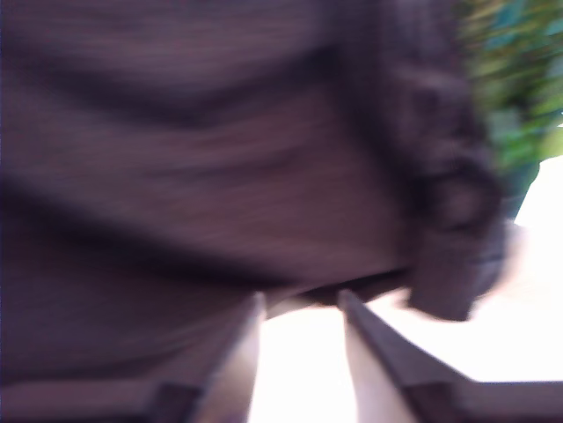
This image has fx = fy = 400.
**Question:** How far is the spot at column 414, row 224 from me, looking through this camera?
(a) 23.3 centimetres
(b) 42.0 centimetres
(c) 13.0 centimetres
(d) 75.5 centimetres
**Answer:** b

**Question:** Farther one, the spot at column 144, row 343 or the spot at column 317, row 35?
(a) the spot at column 144, row 343
(b) the spot at column 317, row 35
**Answer:** b

**Question:** How far is the spot at column 6, row 278 from me, looking through this camera?
(a) 14.1 centimetres
(b) 24.4 centimetres
**Answer:** b

**Question:** Distance from the spot at column 309, row 56 to the spot at column 414, row 224?
(a) 20.2 centimetres
(b) 29.2 centimetres
**Answer:** a

**Question:** I'd like to know the distance between the spot at column 317, row 35 and the spot at column 6, row 278.
(a) 29.1 centimetres
(b) 16.3 centimetres
**Answer:** a

**Question:** Would the spot at column 110, row 357 be farther from the viewpoint than the spot at column 309, row 56?
(a) Yes
(b) No
**Answer:** b

**Question:** Taking depth into account, what's the distance between the spot at column 544, row 391 and the spot at column 110, row 357?
(a) 44.9 centimetres
(b) 27.2 centimetres
**Answer:** b

